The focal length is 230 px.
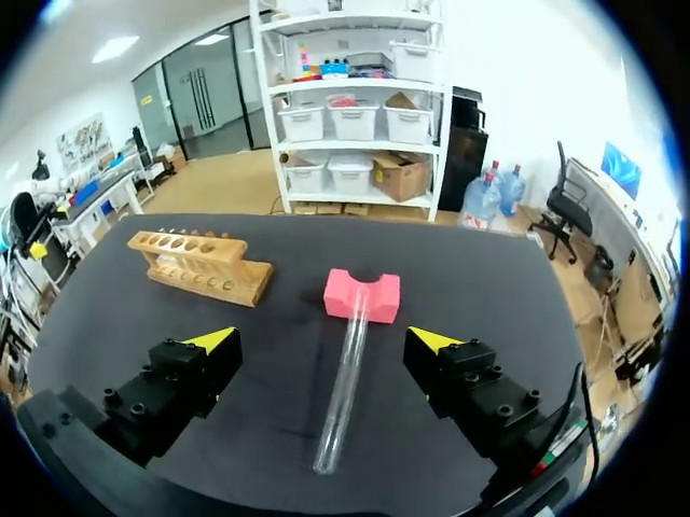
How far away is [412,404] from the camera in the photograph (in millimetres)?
179

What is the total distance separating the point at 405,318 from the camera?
255 mm

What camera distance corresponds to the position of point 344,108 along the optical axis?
3.798 ft

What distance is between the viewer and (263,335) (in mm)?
249

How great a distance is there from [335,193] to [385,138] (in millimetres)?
544

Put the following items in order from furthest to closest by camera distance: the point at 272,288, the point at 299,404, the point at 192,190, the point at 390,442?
the point at 192,190 > the point at 272,288 > the point at 299,404 > the point at 390,442

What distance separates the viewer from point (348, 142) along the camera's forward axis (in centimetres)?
132.6

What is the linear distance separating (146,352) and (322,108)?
146.0 centimetres

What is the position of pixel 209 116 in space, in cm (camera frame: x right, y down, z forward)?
(-202.2, -225.9, 294.9)

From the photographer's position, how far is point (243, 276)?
270 mm

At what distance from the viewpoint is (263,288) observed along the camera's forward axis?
29.8 centimetres

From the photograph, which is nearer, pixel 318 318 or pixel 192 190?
pixel 318 318

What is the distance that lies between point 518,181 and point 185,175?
4.24 metres

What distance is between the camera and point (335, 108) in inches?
45.95

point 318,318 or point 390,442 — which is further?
point 318,318

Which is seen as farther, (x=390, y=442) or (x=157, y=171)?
(x=157, y=171)

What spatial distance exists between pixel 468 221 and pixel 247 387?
1647 mm

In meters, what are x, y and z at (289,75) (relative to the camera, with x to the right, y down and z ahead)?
(-0.327, -1.411, 1.413)

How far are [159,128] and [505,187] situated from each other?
17.969ft

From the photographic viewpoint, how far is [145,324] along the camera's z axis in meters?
0.25

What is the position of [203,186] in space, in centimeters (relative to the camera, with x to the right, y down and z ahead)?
(-160.4, -81.3, 248.6)

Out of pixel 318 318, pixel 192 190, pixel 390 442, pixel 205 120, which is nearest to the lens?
pixel 390 442

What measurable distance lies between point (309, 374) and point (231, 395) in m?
0.09
